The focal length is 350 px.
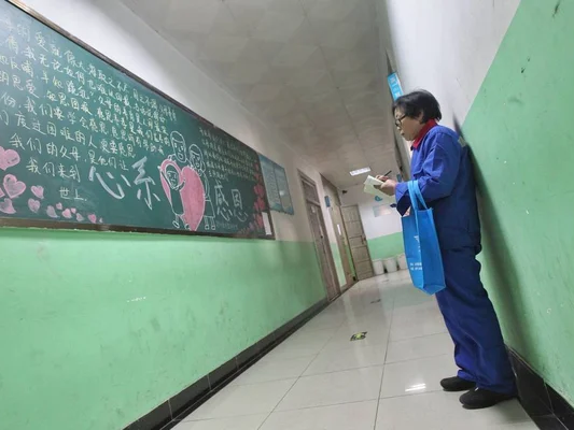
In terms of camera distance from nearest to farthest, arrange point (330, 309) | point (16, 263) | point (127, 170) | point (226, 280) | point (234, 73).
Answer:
point (16, 263)
point (127, 170)
point (226, 280)
point (234, 73)
point (330, 309)

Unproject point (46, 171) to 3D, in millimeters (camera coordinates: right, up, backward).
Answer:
(-1073, 195, -1561)

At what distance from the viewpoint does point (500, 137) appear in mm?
968

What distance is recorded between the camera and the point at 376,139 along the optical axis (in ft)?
22.9

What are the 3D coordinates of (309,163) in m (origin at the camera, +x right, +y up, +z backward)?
(0.48, 1.09, -7.43)

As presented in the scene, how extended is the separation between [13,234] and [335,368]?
176 cm

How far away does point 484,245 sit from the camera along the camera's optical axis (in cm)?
146

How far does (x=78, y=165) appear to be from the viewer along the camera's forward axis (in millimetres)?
1728

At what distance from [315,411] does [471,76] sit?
1460 mm

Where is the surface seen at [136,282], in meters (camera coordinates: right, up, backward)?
(-0.81, -0.36, -1.87)

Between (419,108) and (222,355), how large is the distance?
6.54 feet

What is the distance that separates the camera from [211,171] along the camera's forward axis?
2.99m

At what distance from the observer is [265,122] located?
198 inches

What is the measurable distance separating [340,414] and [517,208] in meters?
1.06

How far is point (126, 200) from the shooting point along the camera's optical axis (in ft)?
6.45

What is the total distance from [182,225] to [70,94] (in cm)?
99

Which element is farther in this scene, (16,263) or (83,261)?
(83,261)

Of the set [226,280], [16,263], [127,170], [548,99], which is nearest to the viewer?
[548,99]

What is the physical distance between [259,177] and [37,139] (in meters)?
2.63

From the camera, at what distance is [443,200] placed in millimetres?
1292

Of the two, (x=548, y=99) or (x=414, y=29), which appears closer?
(x=548, y=99)

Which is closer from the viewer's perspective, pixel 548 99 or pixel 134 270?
pixel 548 99

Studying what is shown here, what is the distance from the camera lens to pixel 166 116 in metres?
2.59
